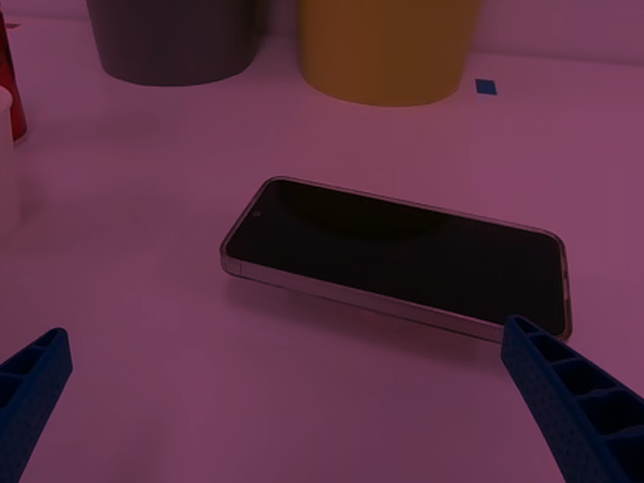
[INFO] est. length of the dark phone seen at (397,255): 16.3 cm
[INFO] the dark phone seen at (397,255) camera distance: 28.5 cm
